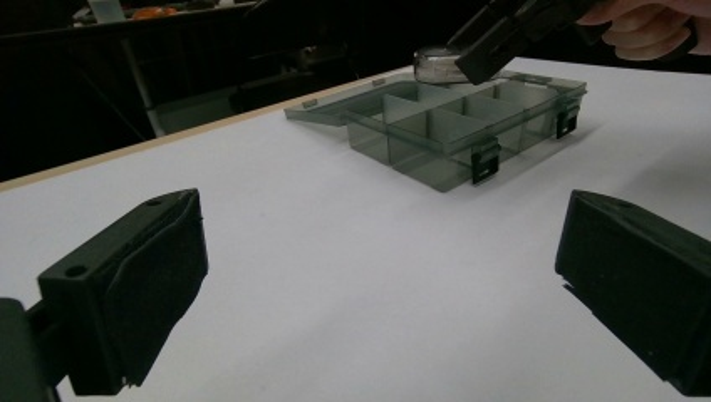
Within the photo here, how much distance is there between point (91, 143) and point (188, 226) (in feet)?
5.293

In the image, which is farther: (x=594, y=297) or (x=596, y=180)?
(x=596, y=180)

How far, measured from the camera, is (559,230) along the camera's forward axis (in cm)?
23.3

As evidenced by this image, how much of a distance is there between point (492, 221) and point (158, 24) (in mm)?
1218

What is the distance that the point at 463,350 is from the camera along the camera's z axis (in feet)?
0.545

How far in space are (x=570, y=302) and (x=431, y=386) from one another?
8.7cm

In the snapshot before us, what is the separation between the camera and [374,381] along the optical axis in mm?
157

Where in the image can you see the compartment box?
(453,138)

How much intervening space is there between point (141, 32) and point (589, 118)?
1185mm

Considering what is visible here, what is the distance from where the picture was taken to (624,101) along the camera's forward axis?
425 mm

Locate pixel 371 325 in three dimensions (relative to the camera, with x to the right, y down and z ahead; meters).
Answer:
(0.008, 0.062, 0.182)

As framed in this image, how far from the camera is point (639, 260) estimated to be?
69 millimetres

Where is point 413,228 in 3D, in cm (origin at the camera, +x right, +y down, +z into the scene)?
(3.9, 1.8, 24.7)

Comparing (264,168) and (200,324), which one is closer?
(200,324)

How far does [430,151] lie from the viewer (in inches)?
10.66

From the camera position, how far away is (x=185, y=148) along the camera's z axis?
40.8 cm

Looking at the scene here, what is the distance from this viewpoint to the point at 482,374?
15.6 cm

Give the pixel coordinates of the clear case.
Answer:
[436, 64]

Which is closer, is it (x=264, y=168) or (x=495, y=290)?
(x=495, y=290)
